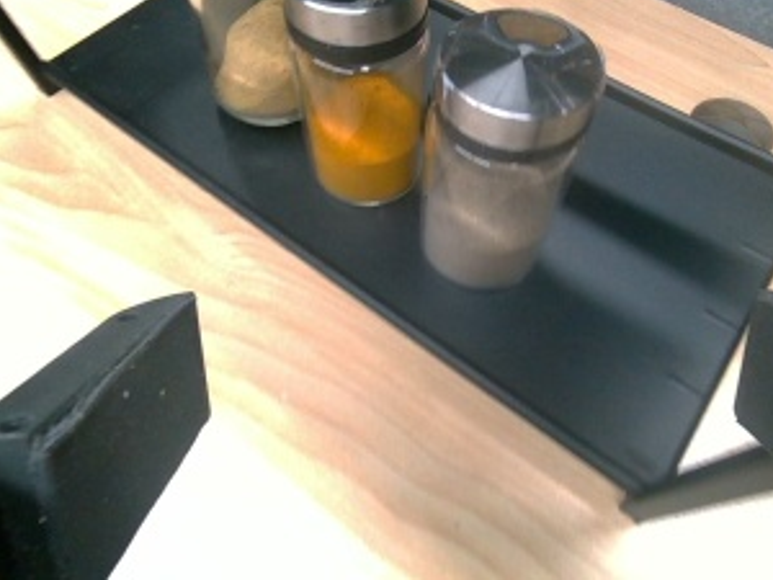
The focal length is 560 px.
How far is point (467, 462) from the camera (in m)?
0.24
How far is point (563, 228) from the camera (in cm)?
29.4
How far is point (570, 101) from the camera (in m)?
0.19
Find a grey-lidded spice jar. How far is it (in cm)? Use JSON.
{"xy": [498, 155], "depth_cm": 20.5}
